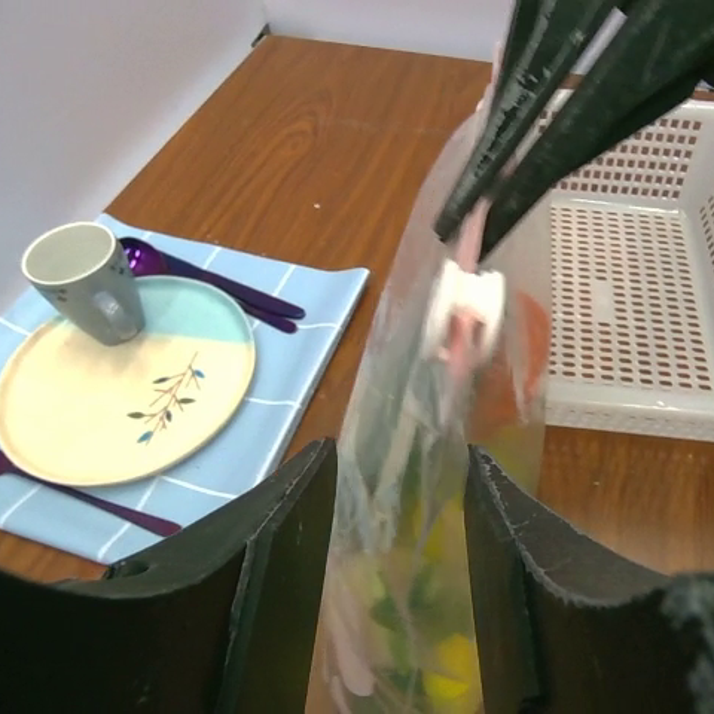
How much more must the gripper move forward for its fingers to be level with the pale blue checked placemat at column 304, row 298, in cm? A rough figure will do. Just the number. 32
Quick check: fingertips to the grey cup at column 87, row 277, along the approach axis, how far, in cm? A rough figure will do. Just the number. 25
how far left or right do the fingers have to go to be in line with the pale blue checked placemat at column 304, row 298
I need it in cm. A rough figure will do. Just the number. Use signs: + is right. -11
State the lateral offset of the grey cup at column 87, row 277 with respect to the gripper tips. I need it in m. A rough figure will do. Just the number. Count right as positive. -0.24
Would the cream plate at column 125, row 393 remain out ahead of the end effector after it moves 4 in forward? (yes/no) Yes.
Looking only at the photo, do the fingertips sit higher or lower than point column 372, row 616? Higher.
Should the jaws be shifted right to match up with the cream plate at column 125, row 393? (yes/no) No.
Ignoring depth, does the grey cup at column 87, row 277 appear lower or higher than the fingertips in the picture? Higher.
